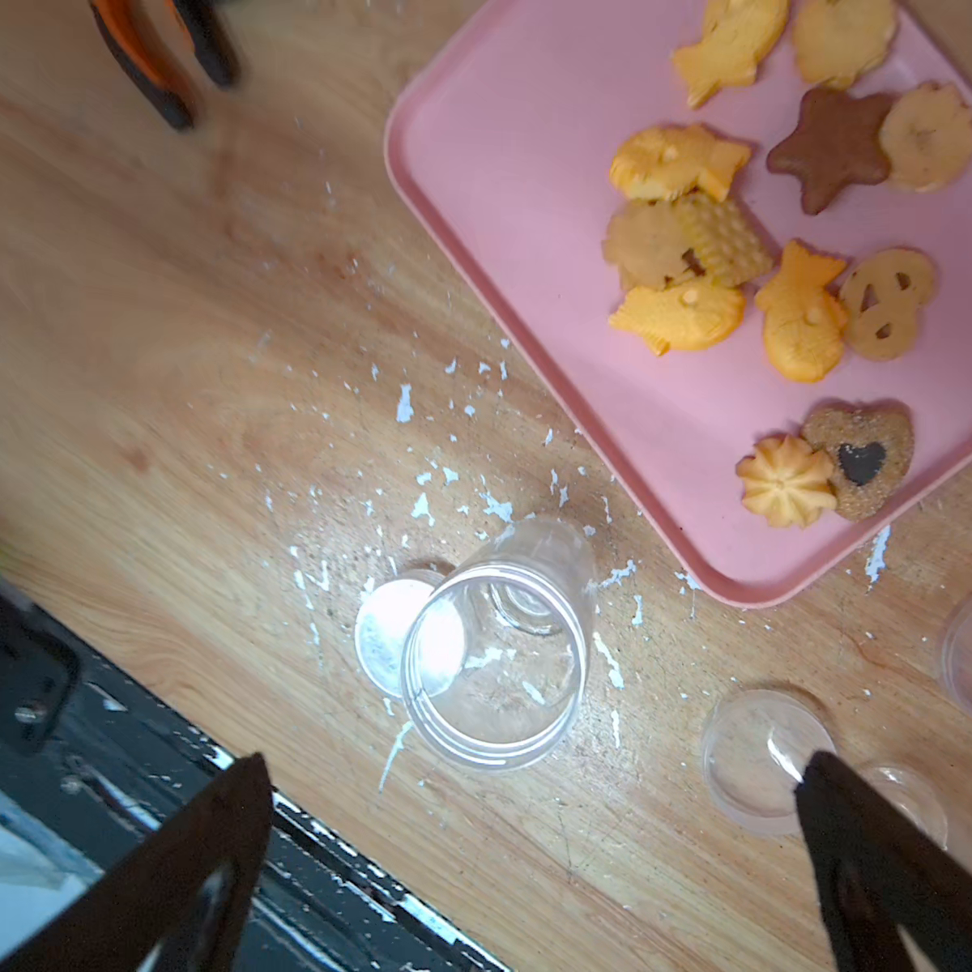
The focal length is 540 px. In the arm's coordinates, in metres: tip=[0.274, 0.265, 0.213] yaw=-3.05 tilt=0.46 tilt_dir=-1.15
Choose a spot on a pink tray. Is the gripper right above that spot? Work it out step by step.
Pink tray: pixel (514, 168)
Where the gripper would land: (597, 564)
Gap right in the image ≈ -0.044 m
Gap up in the image ≈ 0.194 m
Image right, in the arm's axes = (cos(yaw), sin(yaw)) = (cos(-3.05), sin(-3.05)) = (-0.996, -0.091)
Image up, in the arm's axes = (-sin(yaw), cos(yaw)) = (0.091, -0.996)
Move = gap right * image right + gap up * image up = -0.044 * (-0.996, -0.091) + 0.194 * (0.091, -0.996) = (0.061, -0.189) m
Goal = tip + move = (0.274, 0.265) + (0.061, -0.189) = (0.335, 0.076) m
Distance to move = sqrt(0.061^2 + (-0.189)^2) = 0.199 m
Lined up (within 0.02 m)? 0.199 >= 0.02, so no
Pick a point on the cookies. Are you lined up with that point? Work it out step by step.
Cookies: pixel (802, 317)
Where the gripper would land: (597, 564)
Gap right in the image ≈ 0.094 m
Gap up in the image ≈ 0.115 m
Image right, in the arm's axes = (cos(yaw), sin(yaw)) = (cos(-3.05), sin(-3.05)) = (-0.996, -0.091)
Image up, in the arm's axes = (-sin(yaw), cos(yaw)) = (0.091, -0.996)
Move = gap right * image right + gap up * image up = 0.094 * (-0.996, -0.091) + 0.115 * (0.091, -0.996) = (-0.083, -0.123) m
Goal = tip + move = (0.274, 0.265) + (-0.083, -0.123) = (0.191, 0.142) m
Distance to move = sqrt((-0.083)^2 + (-0.123)^2) = 0.148 m
Lined up (within 0.02 m)? 0.148 >= 0.02, so no
